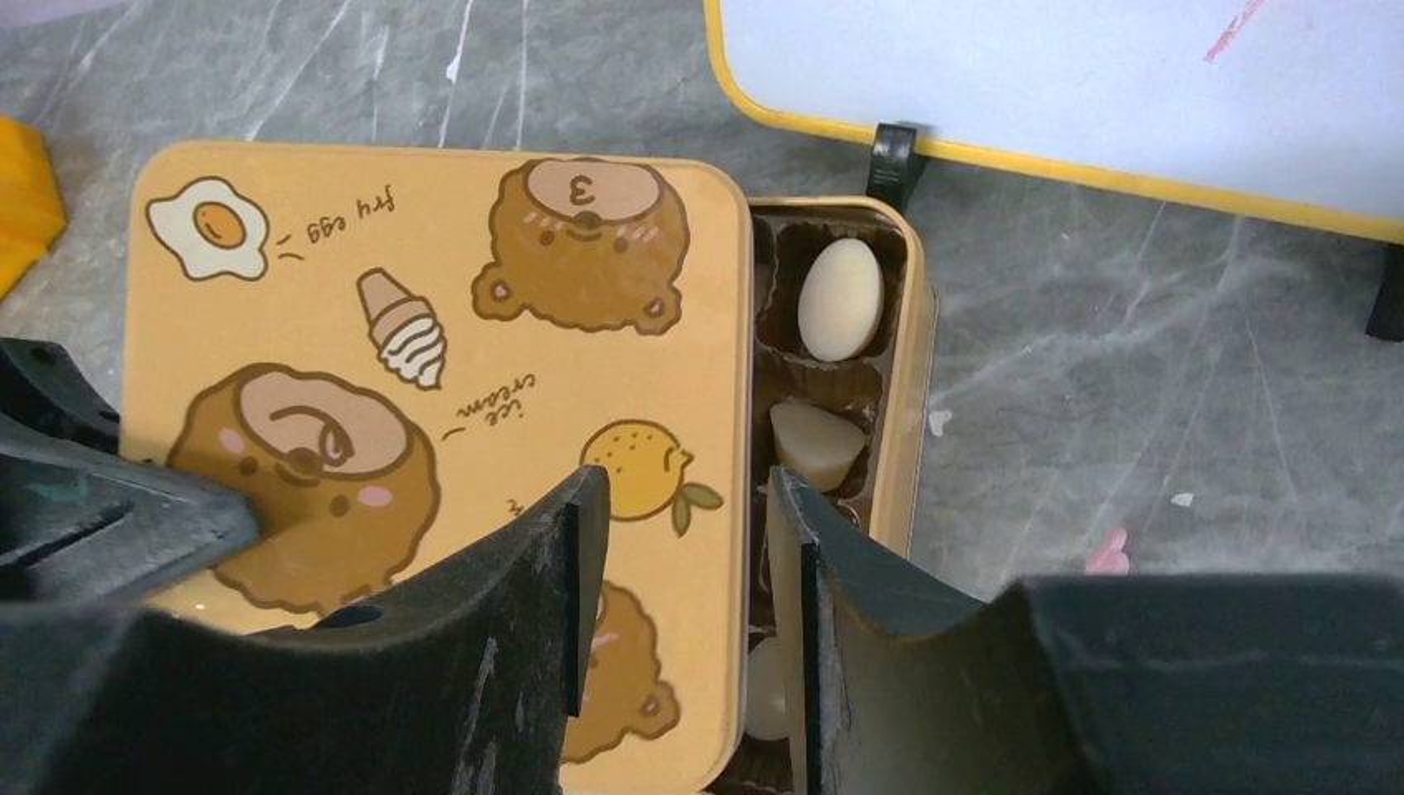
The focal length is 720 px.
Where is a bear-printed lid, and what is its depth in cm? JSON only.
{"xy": [414, 332], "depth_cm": 20.7}
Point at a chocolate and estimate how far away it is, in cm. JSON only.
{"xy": [840, 298], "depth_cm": 22.5}
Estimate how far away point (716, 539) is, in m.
0.20
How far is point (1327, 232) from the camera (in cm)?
21.6
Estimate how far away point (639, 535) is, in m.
0.20
